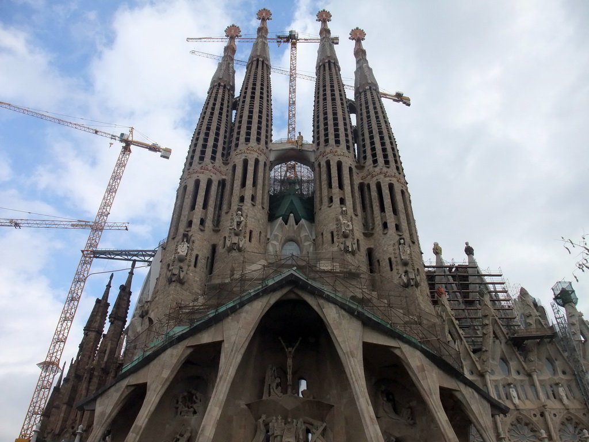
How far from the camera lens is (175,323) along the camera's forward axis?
2444 centimetres

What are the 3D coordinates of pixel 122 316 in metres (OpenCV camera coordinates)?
(-11.96, 6.63, 34.00)

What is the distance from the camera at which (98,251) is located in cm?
5231

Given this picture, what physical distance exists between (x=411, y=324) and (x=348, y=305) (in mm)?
4265

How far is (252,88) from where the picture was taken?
39219 mm

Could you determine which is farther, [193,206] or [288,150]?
[288,150]

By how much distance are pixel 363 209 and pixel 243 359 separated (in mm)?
13617

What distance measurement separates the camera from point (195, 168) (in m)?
32.5

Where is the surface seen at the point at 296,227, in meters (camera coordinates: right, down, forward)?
(0.13, 0.40, 32.69)

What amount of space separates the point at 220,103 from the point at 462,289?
77.8 ft

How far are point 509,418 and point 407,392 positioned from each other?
7.28 m

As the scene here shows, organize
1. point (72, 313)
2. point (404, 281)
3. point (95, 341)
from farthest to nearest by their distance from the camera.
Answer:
point (72, 313), point (95, 341), point (404, 281)

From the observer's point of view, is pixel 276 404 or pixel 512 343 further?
pixel 512 343

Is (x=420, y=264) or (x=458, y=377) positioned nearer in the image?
(x=458, y=377)

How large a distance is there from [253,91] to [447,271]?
2179 centimetres

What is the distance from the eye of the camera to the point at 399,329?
904 inches

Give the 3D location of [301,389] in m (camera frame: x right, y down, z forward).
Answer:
(0.35, 8.90, 25.73)

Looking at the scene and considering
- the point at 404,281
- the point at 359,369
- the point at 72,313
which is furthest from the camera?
the point at 72,313

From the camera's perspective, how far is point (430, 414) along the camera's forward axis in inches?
869

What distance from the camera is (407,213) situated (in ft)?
101

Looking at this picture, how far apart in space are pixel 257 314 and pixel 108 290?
19.2 metres

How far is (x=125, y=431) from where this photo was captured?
74.5ft

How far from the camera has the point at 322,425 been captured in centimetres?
2255
